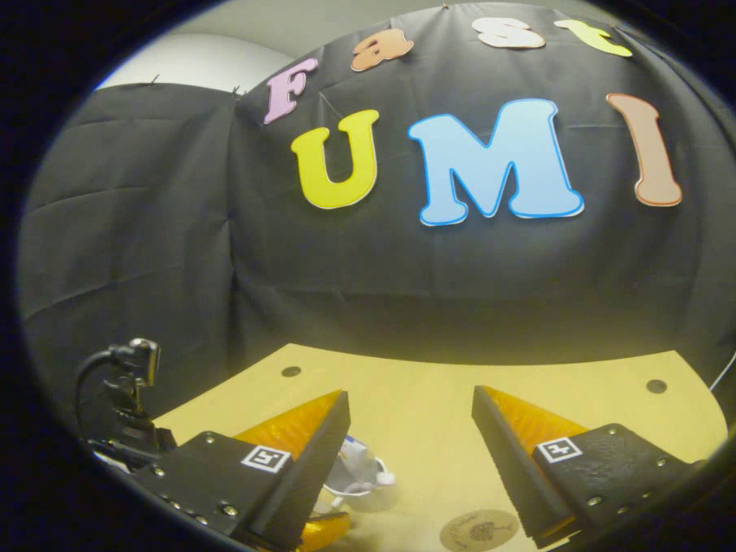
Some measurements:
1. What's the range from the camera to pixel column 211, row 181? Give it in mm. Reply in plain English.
Around 939 mm.
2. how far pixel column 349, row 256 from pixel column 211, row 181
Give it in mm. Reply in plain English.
Straight line: 807 mm.
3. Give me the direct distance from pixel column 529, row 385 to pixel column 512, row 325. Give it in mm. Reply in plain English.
My estimate is 161 mm.
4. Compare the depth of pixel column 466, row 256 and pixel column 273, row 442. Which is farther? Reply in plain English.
It would be pixel column 466, row 256.
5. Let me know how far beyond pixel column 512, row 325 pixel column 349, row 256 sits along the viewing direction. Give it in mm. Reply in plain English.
The gap is 217 mm.
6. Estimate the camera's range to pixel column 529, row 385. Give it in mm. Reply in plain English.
It's about 411 mm away.
